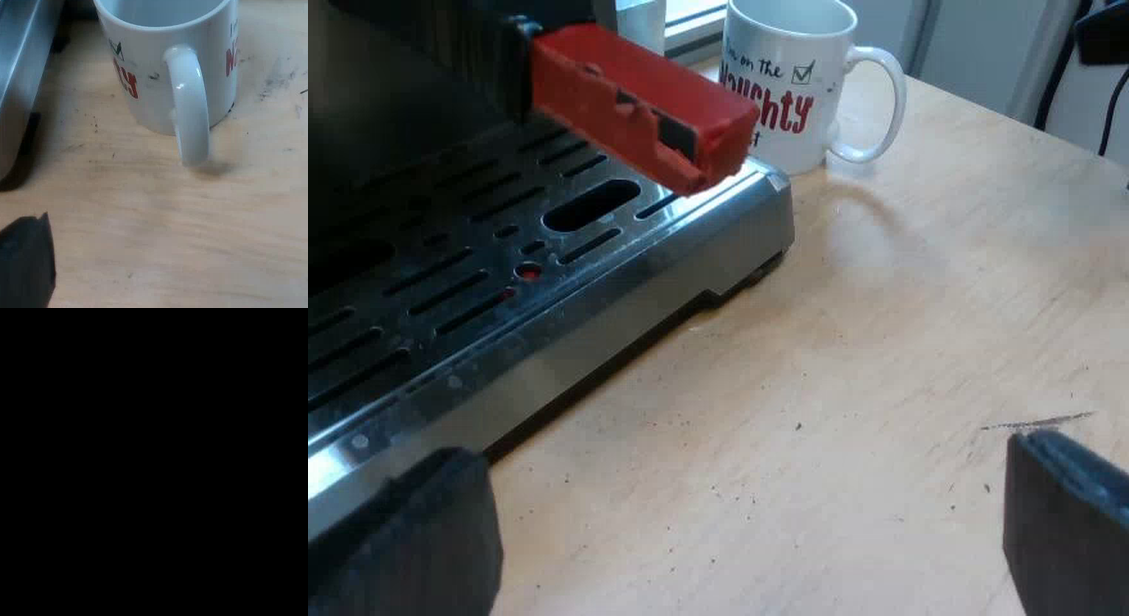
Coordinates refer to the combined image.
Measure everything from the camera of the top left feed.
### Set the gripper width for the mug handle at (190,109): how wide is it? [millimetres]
17 mm

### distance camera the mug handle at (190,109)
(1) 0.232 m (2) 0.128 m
1

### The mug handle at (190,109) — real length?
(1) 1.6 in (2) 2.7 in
2

